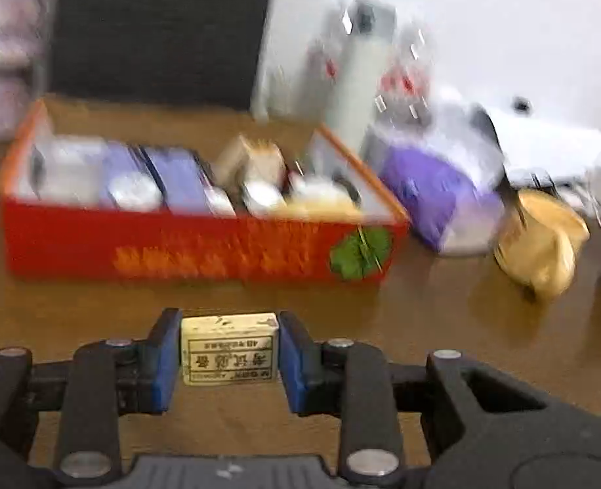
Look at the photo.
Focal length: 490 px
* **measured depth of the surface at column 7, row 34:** 43.4 centimeters.
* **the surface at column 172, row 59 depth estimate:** 52.3 centimeters.
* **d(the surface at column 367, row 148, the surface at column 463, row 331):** 32.4 centimeters.
